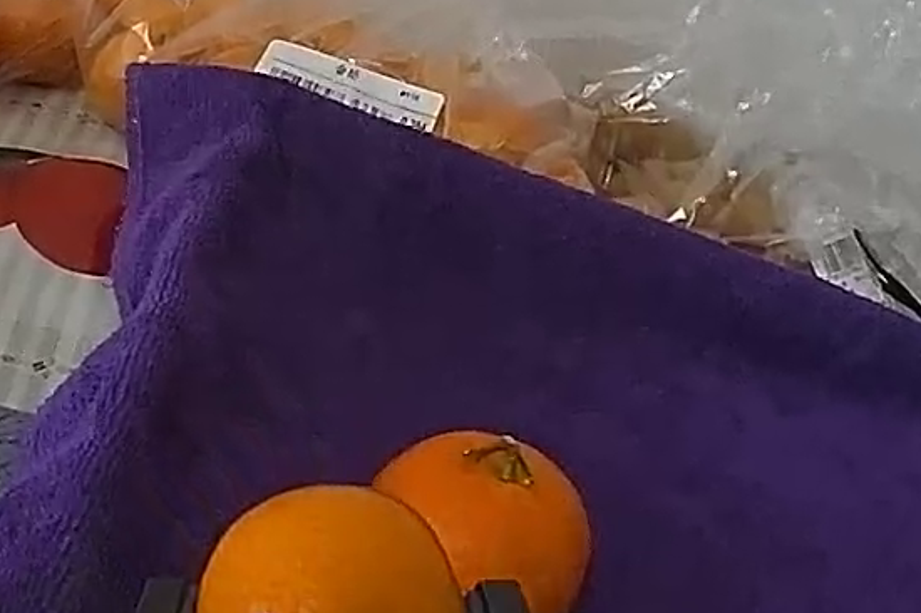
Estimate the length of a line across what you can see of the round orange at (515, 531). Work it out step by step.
Actual size ≈ 3.9 cm
Edges: (429, 437), (577, 599)
Apparent size = √((577 − 429)² + (599 − 437)²) = 219 px
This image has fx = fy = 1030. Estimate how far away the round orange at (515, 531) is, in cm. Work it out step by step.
Depth = focal length × actual size / apparent size = 1030 × 3.9 / 219 = 18.3 cm
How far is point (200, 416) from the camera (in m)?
0.184
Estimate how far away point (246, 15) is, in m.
0.304
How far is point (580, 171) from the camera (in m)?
0.317
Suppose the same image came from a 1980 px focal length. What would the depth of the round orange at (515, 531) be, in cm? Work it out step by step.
Depth = focal length × actual size / apparent size = 1980 × 3.9 / 219 = 35.3 cm
